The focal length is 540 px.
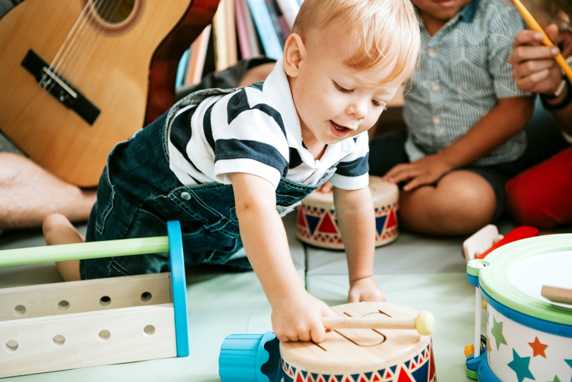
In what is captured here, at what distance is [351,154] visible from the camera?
81 cm

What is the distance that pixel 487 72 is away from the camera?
43.3 inches

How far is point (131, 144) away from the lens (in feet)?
2.81

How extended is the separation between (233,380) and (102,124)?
2.23 ft

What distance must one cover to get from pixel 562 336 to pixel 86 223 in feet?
3.21

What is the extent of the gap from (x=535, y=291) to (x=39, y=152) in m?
0.99

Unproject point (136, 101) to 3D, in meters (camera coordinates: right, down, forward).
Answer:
(-0.30, -0.18, 1.10)

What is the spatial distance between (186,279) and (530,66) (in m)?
0.72

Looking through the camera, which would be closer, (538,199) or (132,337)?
(132,337)

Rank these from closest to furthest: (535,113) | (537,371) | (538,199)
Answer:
(537,371) < (538,199) < (535,113)

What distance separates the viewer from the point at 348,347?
1.75 ft

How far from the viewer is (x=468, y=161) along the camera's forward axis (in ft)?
3.66

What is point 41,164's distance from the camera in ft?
3.73

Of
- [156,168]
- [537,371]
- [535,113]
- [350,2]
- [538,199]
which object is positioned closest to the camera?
[537,371]

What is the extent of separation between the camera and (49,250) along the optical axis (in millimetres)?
686

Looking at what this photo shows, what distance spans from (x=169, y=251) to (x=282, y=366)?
0.76 feet

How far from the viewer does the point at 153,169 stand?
0.82 m

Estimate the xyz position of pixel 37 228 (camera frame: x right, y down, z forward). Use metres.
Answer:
(-0.52, 0.08, 1.14)

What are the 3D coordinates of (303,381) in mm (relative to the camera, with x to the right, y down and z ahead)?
(17, 186, 527)

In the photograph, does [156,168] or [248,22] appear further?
[248,22]

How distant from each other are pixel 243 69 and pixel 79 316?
2.56 ft

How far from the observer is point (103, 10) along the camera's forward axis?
1.08 metres

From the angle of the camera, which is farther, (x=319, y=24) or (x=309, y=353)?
(x=319, y=24)
